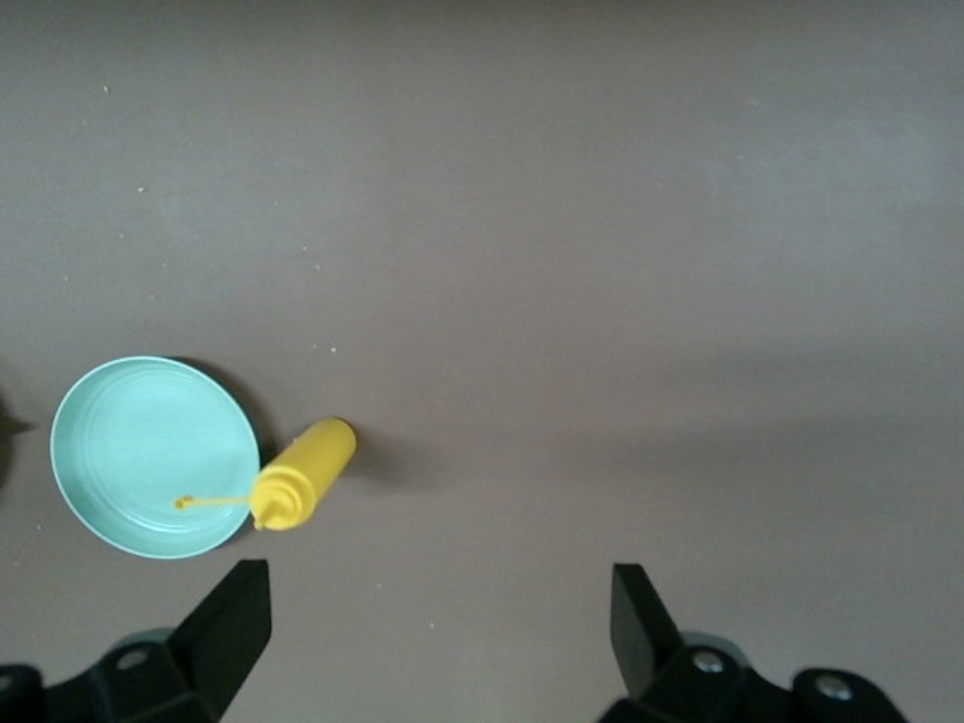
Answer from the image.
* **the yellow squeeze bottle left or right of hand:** left
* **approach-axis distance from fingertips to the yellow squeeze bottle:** 25.4 cm
